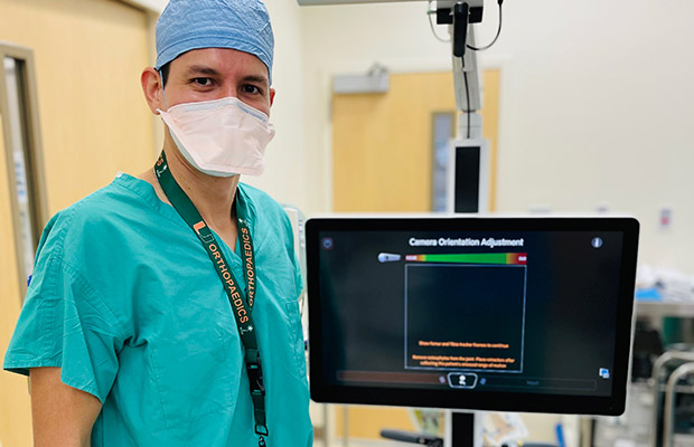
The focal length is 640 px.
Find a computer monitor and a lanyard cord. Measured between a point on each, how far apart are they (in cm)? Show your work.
Computer monitor: at (472, 312), depth: about 100.8 cm
Lanyard cord: at (228, 283), depth: about 97.9 cm
Gap in the image plane: about 38.1 cm
Depth gap = 100.8 - 97.9 = 2.9 cm
Straight-line distance = sqrt(gap in the image plane^2 + depth gap^2) = sqrt(38.1^2 + 2.9^2) = 38.2 cm
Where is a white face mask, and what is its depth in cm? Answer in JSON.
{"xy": [221, 135], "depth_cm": 96.2}
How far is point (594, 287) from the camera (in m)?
0.98
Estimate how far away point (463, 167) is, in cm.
111.7
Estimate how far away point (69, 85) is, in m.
1.33
